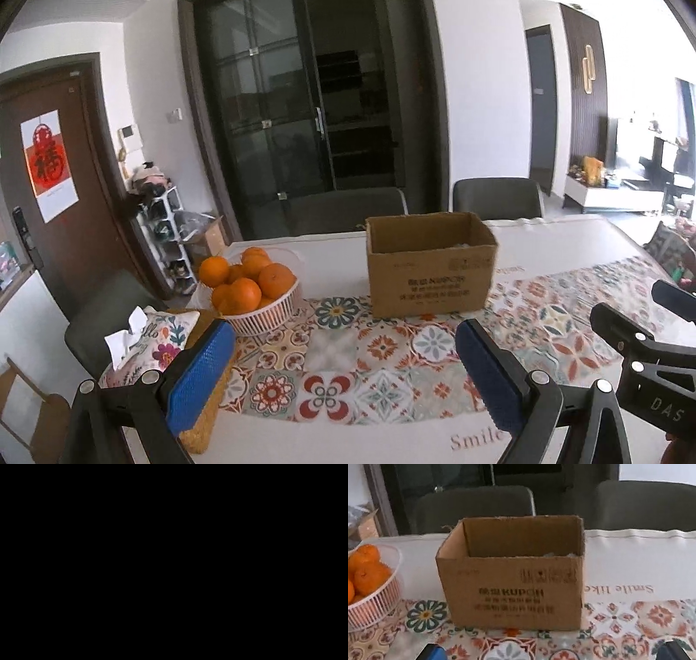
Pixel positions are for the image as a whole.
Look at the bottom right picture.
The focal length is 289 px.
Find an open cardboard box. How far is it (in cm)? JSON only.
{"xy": [514, 590], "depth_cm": 44.9}
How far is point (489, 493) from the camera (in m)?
0.803
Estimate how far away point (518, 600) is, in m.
0.458
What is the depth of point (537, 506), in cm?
270.3
